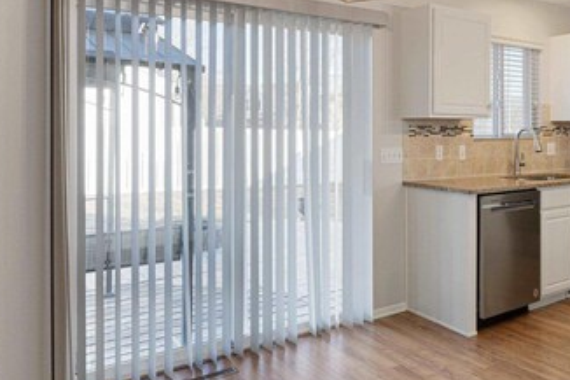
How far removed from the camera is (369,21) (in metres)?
3.65

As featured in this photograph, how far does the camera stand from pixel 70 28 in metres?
2.85

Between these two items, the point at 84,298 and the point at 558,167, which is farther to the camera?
the point at 558,167

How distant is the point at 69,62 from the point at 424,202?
234 centimetres

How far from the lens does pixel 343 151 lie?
146 inches

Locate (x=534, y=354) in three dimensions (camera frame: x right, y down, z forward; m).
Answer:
(1.45, 0.95, 3.25)

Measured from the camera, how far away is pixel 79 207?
2.96 meters

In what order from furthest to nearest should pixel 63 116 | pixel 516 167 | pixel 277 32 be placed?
pixel 516 167
pixel 277 32
pixel 63 116

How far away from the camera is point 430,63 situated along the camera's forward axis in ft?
12.0

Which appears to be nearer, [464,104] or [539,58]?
[464,104]

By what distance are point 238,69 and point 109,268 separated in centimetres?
125

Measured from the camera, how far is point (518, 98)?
4.72 metres

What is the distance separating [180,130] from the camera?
317cm

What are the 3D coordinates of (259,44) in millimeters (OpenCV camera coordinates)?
(-141, -858, 3334)

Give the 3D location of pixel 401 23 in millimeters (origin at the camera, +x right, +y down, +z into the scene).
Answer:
(820, -1173, 3856)

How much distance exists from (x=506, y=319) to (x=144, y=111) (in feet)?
8.86

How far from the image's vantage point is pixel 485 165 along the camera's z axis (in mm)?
4440

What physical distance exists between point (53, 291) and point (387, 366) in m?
1.73

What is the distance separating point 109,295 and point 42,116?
3.08 feet

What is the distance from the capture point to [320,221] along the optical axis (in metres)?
3.66

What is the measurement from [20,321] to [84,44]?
4.37ft

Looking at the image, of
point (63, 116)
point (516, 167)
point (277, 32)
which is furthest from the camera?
point (516, 167)

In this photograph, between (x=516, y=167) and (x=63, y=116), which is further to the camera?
(x=516, y=167)
